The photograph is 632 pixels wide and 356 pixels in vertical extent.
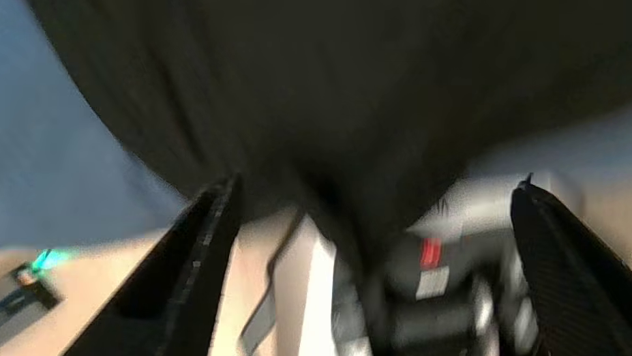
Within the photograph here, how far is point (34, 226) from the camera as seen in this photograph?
11.87 inches

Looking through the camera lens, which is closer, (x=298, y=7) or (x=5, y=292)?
(x=298, y=7)

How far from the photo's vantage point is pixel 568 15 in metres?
0.242

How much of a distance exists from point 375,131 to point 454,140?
1.98 inches

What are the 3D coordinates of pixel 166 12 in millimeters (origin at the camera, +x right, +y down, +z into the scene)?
(-77, -85, 239)

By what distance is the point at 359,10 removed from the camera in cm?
23.8

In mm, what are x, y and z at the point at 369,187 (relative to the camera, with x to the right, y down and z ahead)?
(34, 7, 279)

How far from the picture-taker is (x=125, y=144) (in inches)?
10.49

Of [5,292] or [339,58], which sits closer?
[339,58]

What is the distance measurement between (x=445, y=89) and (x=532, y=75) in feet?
0.173

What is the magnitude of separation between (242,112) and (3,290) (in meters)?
1.021

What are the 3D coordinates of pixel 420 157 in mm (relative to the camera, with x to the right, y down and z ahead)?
(64, -12, 268)

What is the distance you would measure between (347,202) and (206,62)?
117 millimetres

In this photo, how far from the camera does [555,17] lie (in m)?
0.243

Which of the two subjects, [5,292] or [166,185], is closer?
[166,185]

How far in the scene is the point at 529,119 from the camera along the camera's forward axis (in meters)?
0.263

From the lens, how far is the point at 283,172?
0.903 ft

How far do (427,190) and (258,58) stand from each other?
0.131 meters

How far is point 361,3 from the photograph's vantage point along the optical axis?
23.7 cm

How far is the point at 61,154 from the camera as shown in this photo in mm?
269

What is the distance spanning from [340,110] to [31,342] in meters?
1.101
